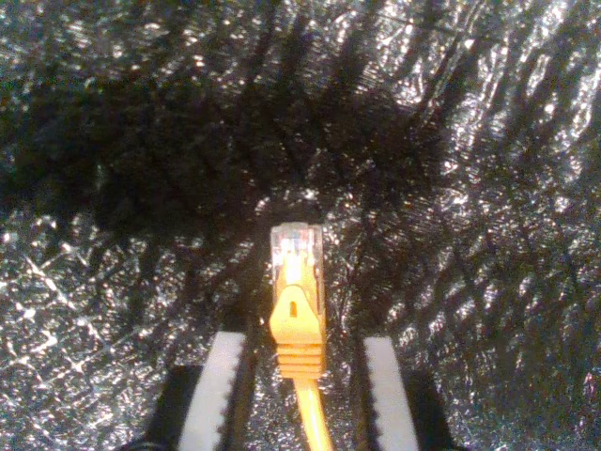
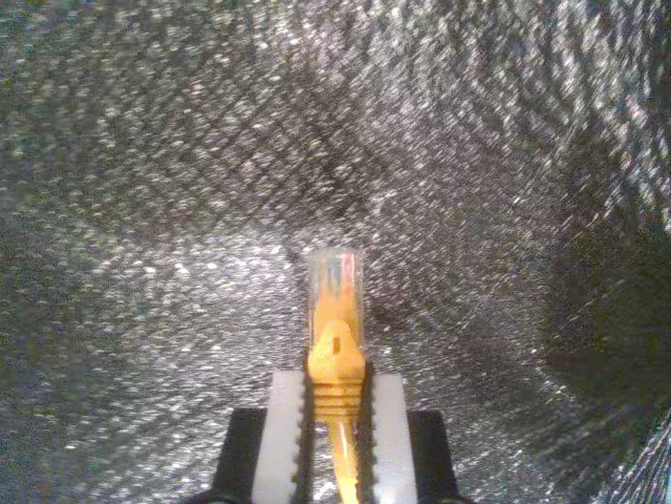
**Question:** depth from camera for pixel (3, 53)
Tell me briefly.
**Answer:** 233 millimeters from the camera.

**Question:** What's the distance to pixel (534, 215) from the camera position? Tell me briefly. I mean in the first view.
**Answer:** Somewhere near 151 millimeters.

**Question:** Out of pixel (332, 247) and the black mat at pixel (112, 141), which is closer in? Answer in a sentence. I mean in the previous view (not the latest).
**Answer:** Pretty sure it's the black mat at pixel (112, 141).

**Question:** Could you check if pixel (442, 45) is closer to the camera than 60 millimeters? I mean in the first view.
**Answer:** no

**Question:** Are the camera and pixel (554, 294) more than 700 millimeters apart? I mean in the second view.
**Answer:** no

